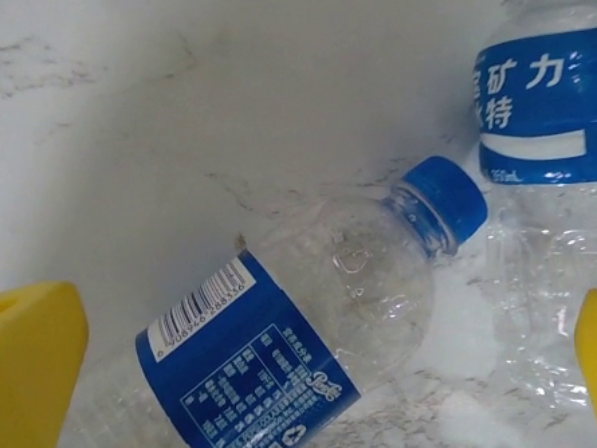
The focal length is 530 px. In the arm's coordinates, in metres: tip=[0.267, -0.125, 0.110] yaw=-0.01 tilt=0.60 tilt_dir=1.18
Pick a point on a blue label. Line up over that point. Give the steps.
Blue label: pixel (242, 376)
Spot straight below the gripper: (284, 262)
Offset right in the image ≈ -0.013 m
Offset up in the image ≈ -0.027 m
Image right, in the arm's axes = (cos(yaw), sin(yaw)) = (cos(-0.01), sin(-0.01)) = (1.000, -0.010)
Image up, in the arm's axes = (-sin(yaw), cos(yaw)) = (0.010, 1.000)
Move = offset right · image right + offset up · image up = -0.013 · (1.000, -0.010) + (-0.027) · (0.010, 1.000) = (-0.013, -0.027) m
Target = tip + move = (0.267, -0.125) + (-0.013, -0.027) = (0.254, -0.152) m
Distance to move = √((-0.013)² + (-0.027)²) = 0.030 m
Lined up to begin with (within 0.02 m)? 0.030 ≥ 0.02, so no
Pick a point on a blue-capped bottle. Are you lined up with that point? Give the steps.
Blue-capped bottle: pixel (310, 318)
Spot straight below the gripper: (284, 262)
Offset right in the image ≈ 0.006 m
Offset up in the image ≈ -0.014 m
Image right, in the arm's axes = (cos(yaw), sin(yaw)) = (cos(-0.01), sin(-0.01)) = (1.000, -0.010)
Image up, in the arm's axes = (-sin(yaw), cos(yaw)) = (0.010, 1.000)
Move = offset right · image right + offset up · image up = 0.006 · (1.000, -0.010) + (-0.014) · (0.010, 1.000) = (0.006, -0.014) m
Target = tip + move = (0.267, -0.125) + (0.006, -0.014) = (0.273, -0.139) m
Distance to move = √(0.006² + (-0.014)²) = 0.015 m
Lined up (within 0.02 m)? 0.015 < 0.02, so yes
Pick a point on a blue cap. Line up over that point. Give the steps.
Blue cap: pixel (442, 184)
Spot straight below the gripper: (284, 262)
Offset right in the image ≈ 0.054 m
Offset up in the image ≈ 0.022 m
Image right, in the arm's axes = (cos(yaw), sin(yaw)) = (cos(-0.01), sin(-0.01)) = (1.000, -0.010)
Image up, in the arm's axes = (-sin(yaw), cos(yaw)) = (0.010, 1.000)
Move = offset right · image right + offset up · image up = 0.054 · (1.000, -0.010) + 0.022 · (0.010, 1.000) = (0.054, 0.021) m
Target = tip + move = (0.267, -0.125) + (0.054, 0.021) = (0.321, -0.104) m
Distance to move = √(0.054² + 0.021²) = 0.058 m
Lined up to begin with (within 0.02 m)? 0.058 ≥ 0.02, so no
